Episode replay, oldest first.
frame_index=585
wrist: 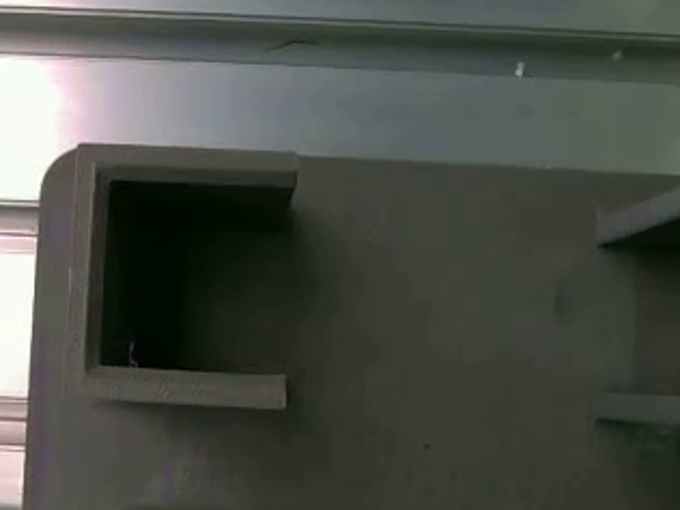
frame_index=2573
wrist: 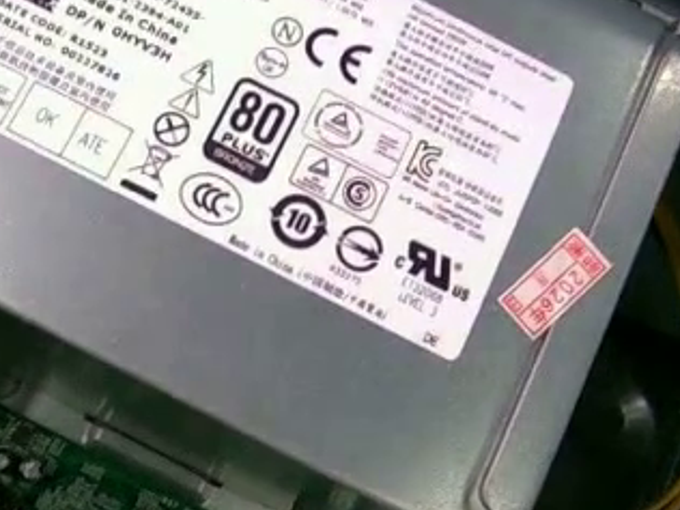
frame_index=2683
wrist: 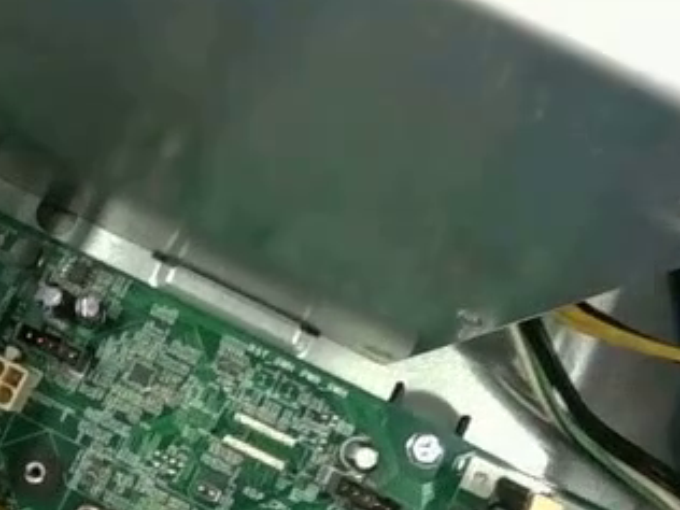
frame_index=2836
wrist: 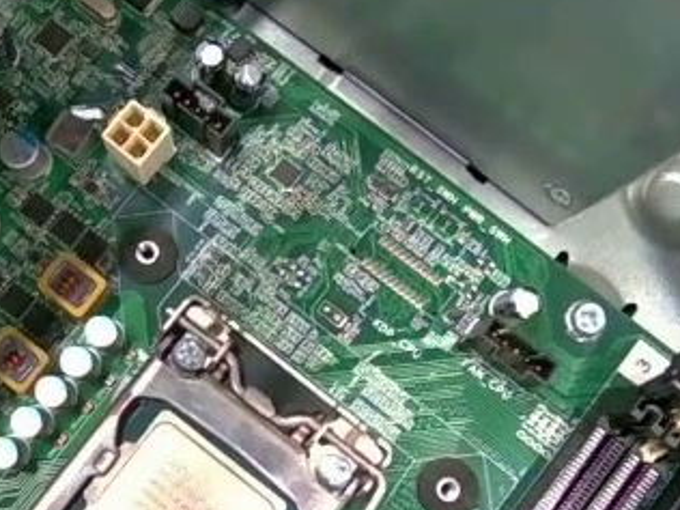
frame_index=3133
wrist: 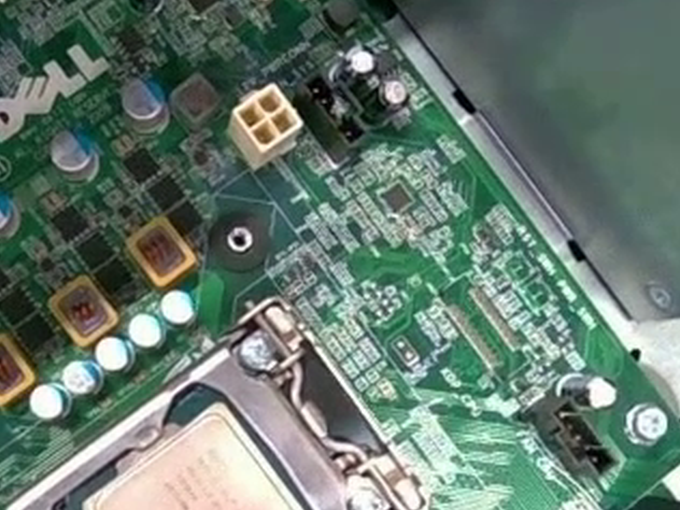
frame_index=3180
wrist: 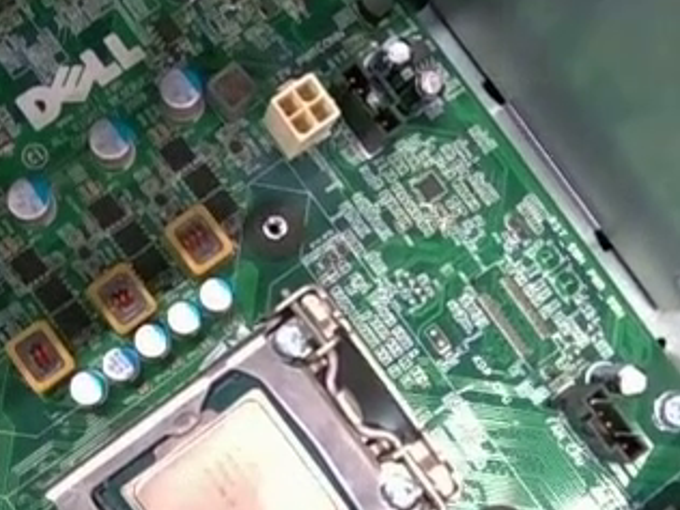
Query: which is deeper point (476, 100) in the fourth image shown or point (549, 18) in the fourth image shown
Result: point (476, 100) in the fourth image shown
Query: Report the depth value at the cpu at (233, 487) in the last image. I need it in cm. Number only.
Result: 15.5
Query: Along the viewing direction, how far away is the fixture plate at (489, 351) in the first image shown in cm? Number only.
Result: 16.8
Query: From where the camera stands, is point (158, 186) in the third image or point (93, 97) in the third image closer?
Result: point (93, 97) in the third image
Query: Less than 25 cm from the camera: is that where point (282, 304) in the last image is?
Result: yes
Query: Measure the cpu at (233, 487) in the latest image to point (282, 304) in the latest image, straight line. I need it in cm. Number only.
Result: 3.6
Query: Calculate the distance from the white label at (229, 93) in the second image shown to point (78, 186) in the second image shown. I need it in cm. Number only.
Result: 2.2
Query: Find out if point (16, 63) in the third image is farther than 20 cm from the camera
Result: no
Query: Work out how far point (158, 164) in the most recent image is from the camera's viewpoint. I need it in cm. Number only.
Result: 16.7
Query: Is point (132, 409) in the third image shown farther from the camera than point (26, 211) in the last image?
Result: yes
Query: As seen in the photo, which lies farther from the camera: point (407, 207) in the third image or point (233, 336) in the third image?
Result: point (233, 336) in the third image
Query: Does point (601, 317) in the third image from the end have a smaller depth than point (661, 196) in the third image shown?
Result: no
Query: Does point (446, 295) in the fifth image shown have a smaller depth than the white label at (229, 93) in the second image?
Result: no
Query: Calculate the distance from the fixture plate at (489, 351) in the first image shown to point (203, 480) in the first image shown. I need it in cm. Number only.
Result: 6.0
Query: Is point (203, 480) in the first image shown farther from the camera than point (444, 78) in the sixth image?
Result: no
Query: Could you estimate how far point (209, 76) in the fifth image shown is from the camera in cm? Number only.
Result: 17.2
